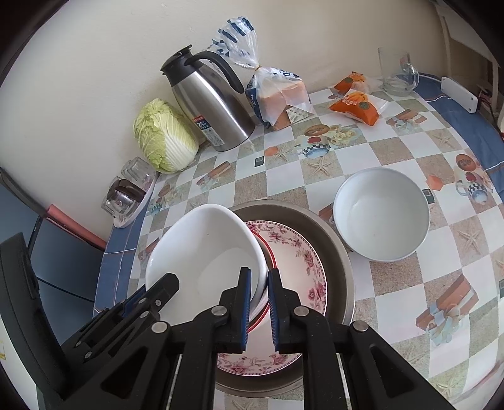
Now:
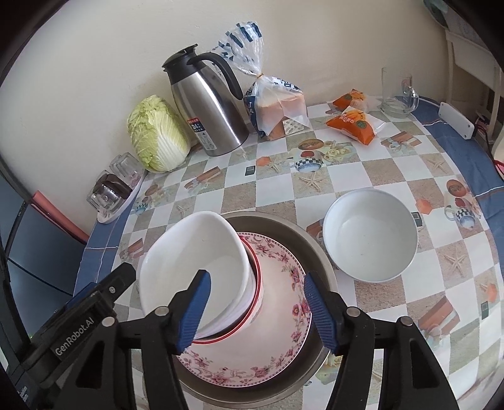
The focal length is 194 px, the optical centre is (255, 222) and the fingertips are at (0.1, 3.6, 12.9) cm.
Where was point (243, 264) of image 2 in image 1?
[256, 253]
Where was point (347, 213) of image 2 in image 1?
[356, 193]
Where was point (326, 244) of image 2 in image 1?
[338, 226]
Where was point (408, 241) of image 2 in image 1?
[420, 218]
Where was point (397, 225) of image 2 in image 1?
[407, 203]
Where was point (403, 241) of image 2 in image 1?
[414, 219]
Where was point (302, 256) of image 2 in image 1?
[315, 239]
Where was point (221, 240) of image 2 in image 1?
[229, 232]
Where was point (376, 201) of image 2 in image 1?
[384, 180]
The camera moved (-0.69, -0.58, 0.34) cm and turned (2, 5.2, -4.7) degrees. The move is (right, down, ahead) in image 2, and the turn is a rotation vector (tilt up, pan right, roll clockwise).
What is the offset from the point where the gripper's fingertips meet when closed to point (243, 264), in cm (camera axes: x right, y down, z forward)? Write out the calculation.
In image 1: (256, 253)
Lens distortion: small
With the camera's turn undone = (256, 253) rotated by (-2, -5.2, 4.7) degrees = (235, 259)
Shift in x = 235 - 243 = -8 px, too small to triangulate
Estimated depth ≈ 12.9 cm
Right of the camera = (x - centre x) × depth / focal length = (243 - 255) × 12.9 / 194 = -0.8 cm
Down from the camera = (y - centre y) × depth / focal length = (264 - 222) × 12.9 / 194 = 2.8 cm
From the fingertips = (right, down, depth) - fingertips = (-0.8, 2.8, 12.9) - (0.1, 3.6, 12.9) = (-0.9, -0.8, 0.0) cm
Would the fingertips close on that exact spot? yes
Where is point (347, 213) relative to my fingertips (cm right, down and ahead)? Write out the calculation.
In image 1: (356, 193)
Lens distortion: too large to triangulate
Estimated depth ≈ 22.0 cm
Right of the camera ≈ 11.4 cm
Down from the camera ≈ -1.2 cm
From the fingertips = (right, down, depth) - fingertips = (11.4, -1.2, 22.0) - (0.1, 3.6, 12.9) = (11.3, -4.8, 9.1) cm
Would the fingertips close on that exact spot? no
